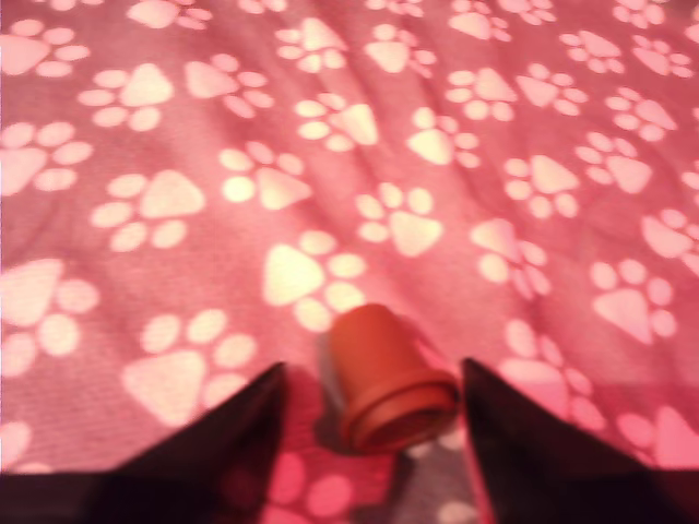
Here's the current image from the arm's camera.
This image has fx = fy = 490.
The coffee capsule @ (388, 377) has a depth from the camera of 111 mm.
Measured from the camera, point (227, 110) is 184 mm away.
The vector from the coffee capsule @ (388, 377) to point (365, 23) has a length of 183 mm.
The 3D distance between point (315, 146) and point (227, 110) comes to 35 mm.
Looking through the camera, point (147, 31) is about 201 mm away.
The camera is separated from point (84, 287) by 138 mm.
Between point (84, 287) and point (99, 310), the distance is 9 mm.
